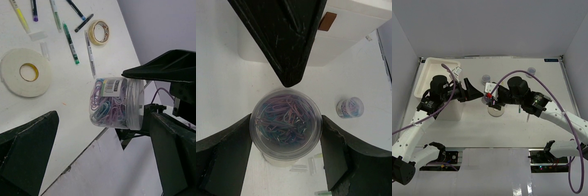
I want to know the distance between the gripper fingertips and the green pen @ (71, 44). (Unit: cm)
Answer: 37.5 centimetres
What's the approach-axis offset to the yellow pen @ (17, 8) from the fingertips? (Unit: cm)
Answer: 30.2 centimetres
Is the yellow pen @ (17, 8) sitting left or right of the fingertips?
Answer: left
